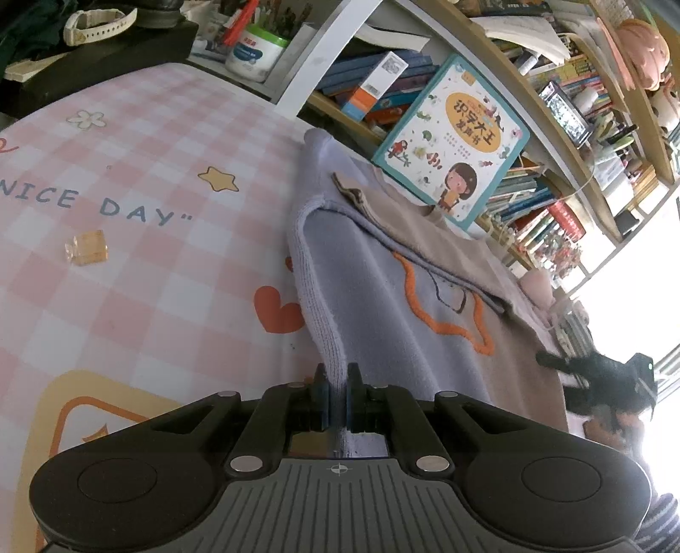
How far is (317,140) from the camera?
365 millimetres

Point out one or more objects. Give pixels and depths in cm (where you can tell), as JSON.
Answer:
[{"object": "small amber wrapper", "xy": [87, 254], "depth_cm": 12.3}, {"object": "picture book", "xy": [450, 141], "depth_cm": 51.8}, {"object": "sweater", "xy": [383, 306]}]

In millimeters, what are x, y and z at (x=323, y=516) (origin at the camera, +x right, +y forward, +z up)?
(-3, 45, -38)

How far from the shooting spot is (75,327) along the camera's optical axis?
0.101 m

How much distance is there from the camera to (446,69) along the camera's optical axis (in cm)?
45.4

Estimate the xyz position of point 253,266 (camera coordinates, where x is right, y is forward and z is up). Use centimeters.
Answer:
(-5.5, 19.4, 1.8)

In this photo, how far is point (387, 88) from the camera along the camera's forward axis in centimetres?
51.0

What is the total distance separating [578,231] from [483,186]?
463 millimetres

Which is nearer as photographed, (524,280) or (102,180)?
(102,180)

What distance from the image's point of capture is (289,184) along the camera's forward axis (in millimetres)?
292

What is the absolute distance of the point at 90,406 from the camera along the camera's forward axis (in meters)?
0.089

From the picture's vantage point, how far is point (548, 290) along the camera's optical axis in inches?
25.01

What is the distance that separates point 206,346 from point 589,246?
110.2cm

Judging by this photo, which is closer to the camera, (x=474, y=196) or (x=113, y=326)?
(x=113, y=326)

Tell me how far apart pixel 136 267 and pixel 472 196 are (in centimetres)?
59.6

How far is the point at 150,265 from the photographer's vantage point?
146 millimetres

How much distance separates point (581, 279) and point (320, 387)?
1.018m

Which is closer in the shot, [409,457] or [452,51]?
[409,457]
